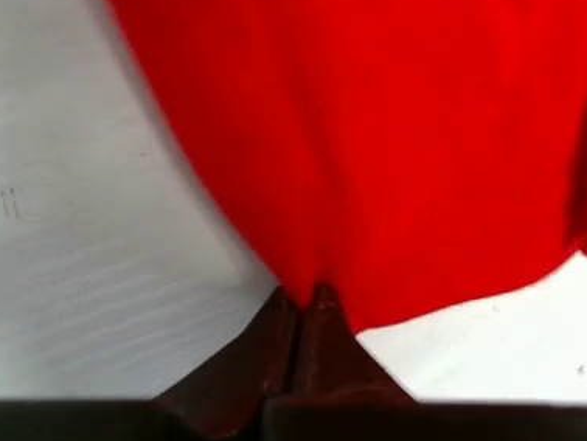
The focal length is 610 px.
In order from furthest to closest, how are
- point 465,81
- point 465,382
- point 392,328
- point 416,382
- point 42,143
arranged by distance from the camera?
point 465,382
point 392,328
point 465,81
point 42,143
point 416,382

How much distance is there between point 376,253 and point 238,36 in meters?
0.061

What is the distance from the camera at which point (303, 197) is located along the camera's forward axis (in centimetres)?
13.2

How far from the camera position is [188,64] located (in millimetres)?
110

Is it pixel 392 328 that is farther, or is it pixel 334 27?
pixel 392 328

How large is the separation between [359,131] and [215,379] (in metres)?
0.065

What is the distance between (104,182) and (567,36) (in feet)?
0.370

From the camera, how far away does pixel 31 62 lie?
3.96 inches

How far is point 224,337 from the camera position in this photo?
106 millimetres

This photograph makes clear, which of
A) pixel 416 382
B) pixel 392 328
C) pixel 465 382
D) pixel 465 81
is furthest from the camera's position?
pixel 465 382

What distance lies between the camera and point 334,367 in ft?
0.303

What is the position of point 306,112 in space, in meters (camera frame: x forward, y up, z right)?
(0.124, 0.022, 0.003)

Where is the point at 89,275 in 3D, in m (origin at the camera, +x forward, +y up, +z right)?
(0.124, -0.011, -0.041)

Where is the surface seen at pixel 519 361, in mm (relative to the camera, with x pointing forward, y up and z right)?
(195, -46, 74)

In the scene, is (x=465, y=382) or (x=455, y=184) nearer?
(x=455, y=184)

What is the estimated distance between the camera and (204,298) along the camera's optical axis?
5.33 inches

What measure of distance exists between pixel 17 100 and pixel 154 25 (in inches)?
1.01

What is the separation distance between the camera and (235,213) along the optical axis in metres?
0.126

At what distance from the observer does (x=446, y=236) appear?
0.154 m

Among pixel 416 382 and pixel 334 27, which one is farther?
pixel 334 27

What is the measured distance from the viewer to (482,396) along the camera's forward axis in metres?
0.196

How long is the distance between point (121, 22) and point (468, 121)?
8.1 centimetres
